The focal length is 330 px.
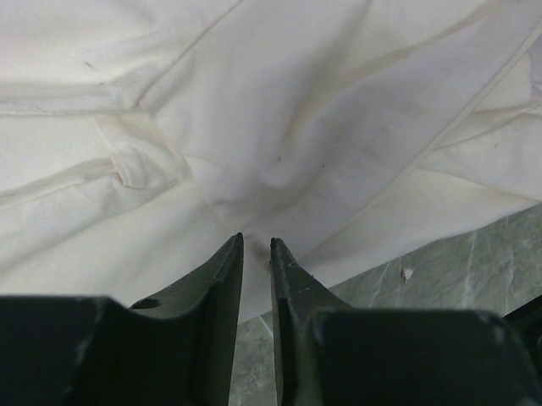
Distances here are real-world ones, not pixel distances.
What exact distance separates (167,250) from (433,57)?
155mm

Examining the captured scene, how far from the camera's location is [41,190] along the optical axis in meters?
0.143

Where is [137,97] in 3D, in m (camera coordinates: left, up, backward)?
(0.053, 0.043, -0.132)

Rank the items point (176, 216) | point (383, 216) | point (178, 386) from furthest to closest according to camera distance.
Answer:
point (383, 216)
point (176, 216)
point (178, 386)

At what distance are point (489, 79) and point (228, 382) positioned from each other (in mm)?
168

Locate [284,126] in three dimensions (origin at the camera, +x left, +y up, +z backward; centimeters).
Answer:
(-0.6, 3.5, -14.8)

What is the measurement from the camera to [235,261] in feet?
0.379

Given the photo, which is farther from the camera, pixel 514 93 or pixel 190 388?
pixel 514 93

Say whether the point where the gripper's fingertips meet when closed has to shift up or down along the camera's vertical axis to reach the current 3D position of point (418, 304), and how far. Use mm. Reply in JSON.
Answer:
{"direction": "down", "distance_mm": 46}

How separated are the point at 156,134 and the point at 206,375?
0.355ft

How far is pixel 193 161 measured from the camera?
0.479 ft

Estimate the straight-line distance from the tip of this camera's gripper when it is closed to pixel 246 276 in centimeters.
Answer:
3.4

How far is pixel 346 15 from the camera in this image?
0.143 metres

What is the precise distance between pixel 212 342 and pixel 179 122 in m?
0.098

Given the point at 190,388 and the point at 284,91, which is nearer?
the point at 190,388

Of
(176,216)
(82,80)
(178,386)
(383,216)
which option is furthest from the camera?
(383,216)

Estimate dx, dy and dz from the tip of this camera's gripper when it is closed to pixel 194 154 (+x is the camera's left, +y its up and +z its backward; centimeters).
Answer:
(2.7, 4.0, 0.5)

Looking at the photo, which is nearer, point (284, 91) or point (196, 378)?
point (196, 378)

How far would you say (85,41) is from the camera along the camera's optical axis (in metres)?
0.128

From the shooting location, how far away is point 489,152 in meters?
0.168

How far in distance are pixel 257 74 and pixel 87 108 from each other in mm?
71

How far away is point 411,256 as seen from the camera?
0.202 m

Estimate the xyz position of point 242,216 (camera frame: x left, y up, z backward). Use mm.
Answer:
(13, -6, -163)

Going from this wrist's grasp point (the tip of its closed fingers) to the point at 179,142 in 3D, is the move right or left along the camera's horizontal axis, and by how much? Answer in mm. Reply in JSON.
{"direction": "left", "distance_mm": 33}

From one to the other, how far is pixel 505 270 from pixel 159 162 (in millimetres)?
231

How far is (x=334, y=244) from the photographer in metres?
0.180

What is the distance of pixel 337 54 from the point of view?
5.87 inches
